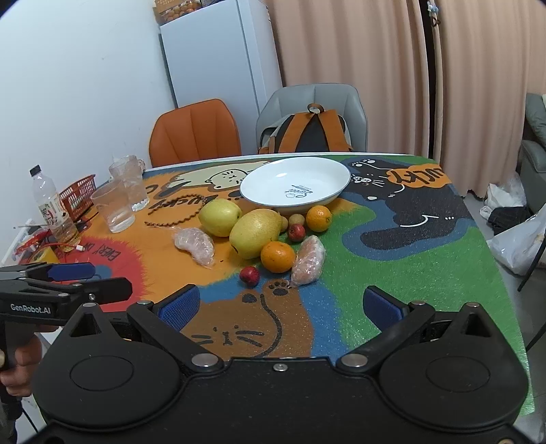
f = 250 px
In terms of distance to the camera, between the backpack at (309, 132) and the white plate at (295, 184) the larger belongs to the backpack.
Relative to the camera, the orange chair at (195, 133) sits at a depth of 122.5 centimetres.
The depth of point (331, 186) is 47.6 centimetres.
